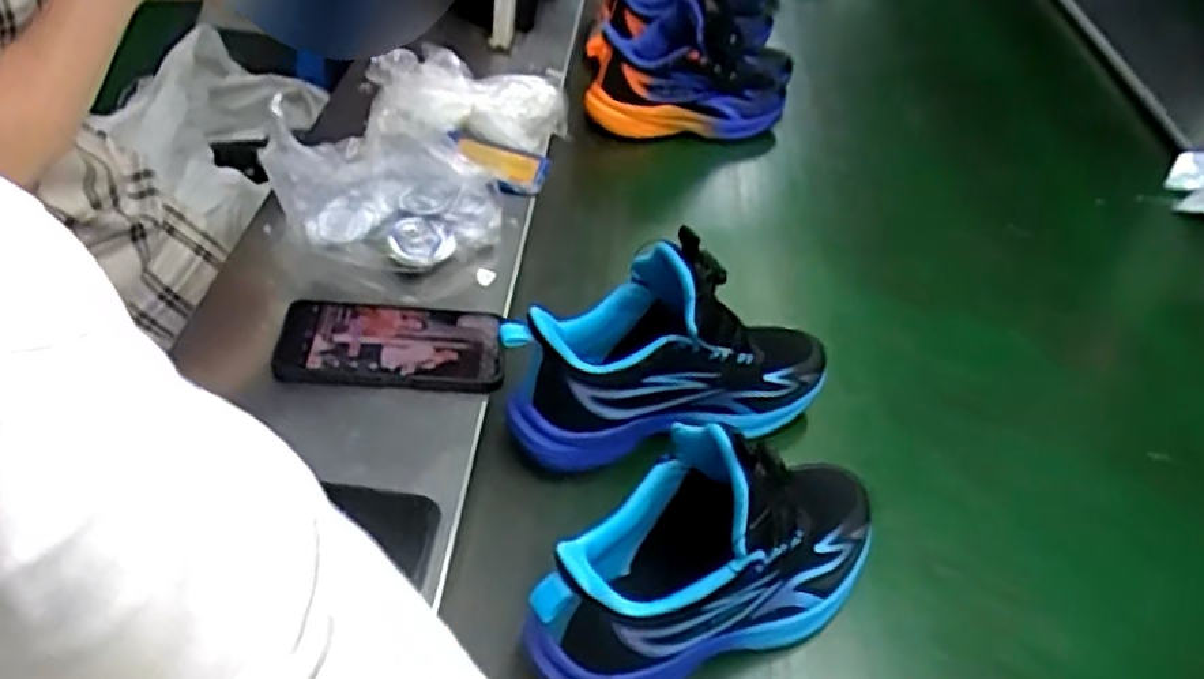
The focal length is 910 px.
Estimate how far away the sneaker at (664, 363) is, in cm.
64.8
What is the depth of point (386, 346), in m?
0.684
